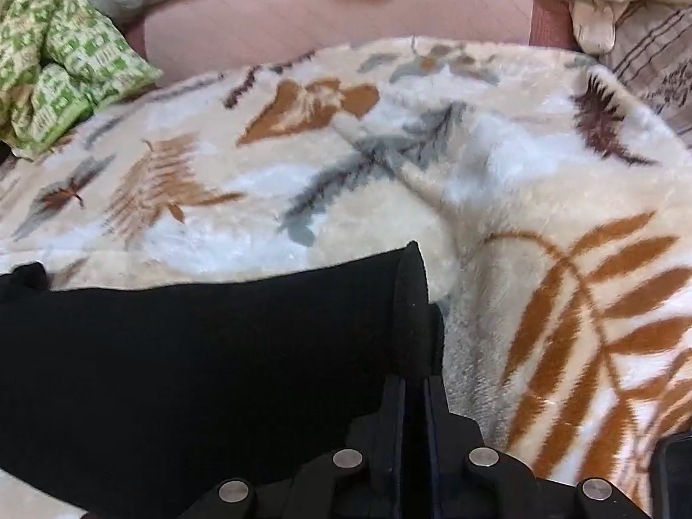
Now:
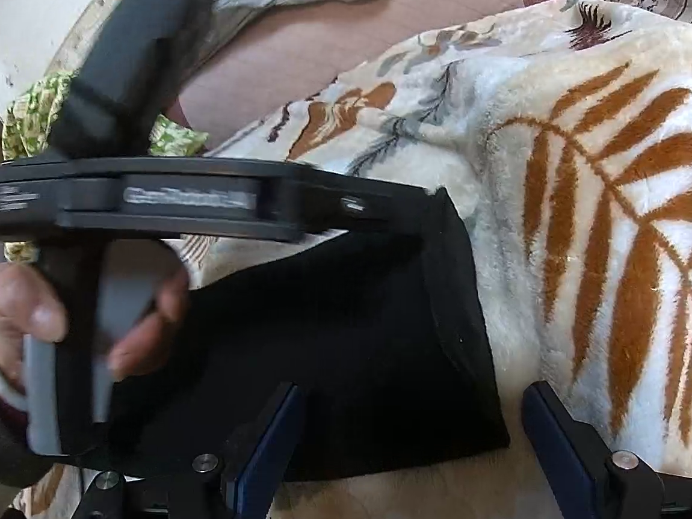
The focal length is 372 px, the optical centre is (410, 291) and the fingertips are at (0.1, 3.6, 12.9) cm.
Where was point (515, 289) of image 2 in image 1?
[480, 406]
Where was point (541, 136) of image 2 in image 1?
[556, 269]
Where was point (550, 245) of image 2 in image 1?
[533, 383]
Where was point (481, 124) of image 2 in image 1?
[490, 216]
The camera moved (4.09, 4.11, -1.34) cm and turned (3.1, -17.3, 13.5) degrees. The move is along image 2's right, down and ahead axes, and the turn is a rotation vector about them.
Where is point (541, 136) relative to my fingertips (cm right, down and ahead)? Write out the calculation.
Match in image 1: (556, 269)
Lens distortion: large, but it has little effect on this depth
With the camera's turn undone = (556, 269) rotated by (-3.1, 17.3, -13.5) degrees = (697, 232)
Parallax in x = 697 - 541 = 156 px
Pixels from centre = 697 - 410 = 287 px
Depth = (focal length * move right - pixels from centre * move ahead) / parallax = (372 * 4.09 - 287 * (-1.34)) / 156 = (1521.48 - (-384.58)) / 156 = 1906.06 / 156 = 12.2 cm
Right of the camera ~ 4.8 cm
Down from the camera ~ -5.7 cm
From the fingertips = (right, down, depth) - fingertips = (4.8, -5.7, 12.2) - (0.1, 3.6, 12.9) = (4.7, -9.3, -0.7) cm
Would the fingertips close on that exact spot? no
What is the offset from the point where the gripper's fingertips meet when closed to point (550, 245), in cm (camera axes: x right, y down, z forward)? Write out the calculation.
Match in image 1: (533, 383)
Lens distortion: small
With the camera's turn undone = (533, 383) rotated by (-3.1, 17.3, -13.5) degrees = (705, 371)
Parallax in x = 705 - 550 = 155 px
Pixels from centre = 705 - 410 = 295 px
Depth = (focal length * move right - pixels from centre * move ahead) / parallax = (372 * 4.09 - 295 * (-1.34)) / 155 = (1521.48 - (-395.3)) / 155 = 1916.78 / 155 = 12.4 cm
Right of the camera ~ 4.9 cm
Down from the camera ~ -1.6 cm
From the fingertips = (right, down, depth) - fingertips = (4.9, -1.6, 12.4) - (0.1, 3.6, 12.9) = (4.8, -5.2, -0.5) cm
Would the fingertips close on that exact spot? no
